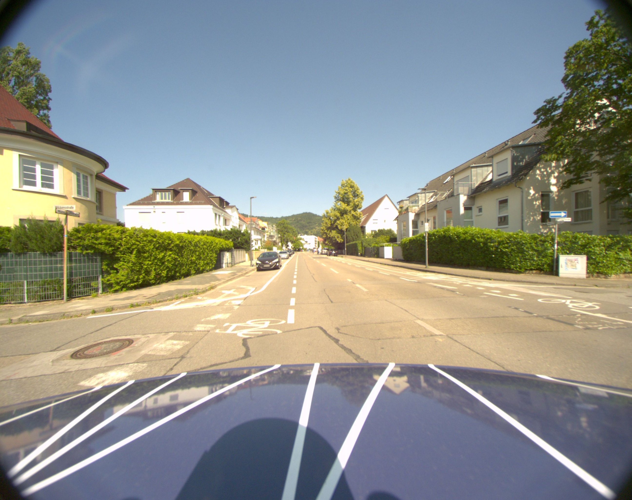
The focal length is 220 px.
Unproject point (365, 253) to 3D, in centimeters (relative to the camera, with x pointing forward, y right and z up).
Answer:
(3891, 843, -23)

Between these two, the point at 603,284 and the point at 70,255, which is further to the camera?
the point at 603,284

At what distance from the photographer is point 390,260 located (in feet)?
84.4

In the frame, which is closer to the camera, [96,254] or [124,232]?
[96,254]

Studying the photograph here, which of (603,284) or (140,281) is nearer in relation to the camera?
(140,281)

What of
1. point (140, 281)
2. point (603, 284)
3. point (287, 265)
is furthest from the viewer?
point (287, 265)

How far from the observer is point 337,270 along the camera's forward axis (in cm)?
1661

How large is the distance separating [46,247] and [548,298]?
50.7 feet

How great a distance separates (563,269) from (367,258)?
2196cm

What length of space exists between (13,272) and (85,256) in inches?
60.0

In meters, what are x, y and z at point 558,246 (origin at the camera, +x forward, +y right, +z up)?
(16.05, 17.47, 0.41)

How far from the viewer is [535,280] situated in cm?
1033

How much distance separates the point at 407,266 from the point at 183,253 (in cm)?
1682

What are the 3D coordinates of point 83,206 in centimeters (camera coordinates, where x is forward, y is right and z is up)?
(1270, -1339, 261)

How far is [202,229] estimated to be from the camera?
32427mm

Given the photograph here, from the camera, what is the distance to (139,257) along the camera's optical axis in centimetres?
869

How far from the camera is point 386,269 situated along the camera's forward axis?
1763 cm

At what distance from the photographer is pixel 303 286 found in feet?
31.2

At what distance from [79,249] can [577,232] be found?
2751 cm

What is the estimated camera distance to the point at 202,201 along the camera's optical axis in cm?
3296

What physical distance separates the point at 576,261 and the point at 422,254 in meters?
10.1

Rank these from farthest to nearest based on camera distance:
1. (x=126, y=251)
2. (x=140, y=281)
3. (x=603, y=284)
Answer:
(x=603, y=284), (x=140, y=281), (x=126, y=251)

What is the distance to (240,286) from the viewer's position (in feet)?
34.4
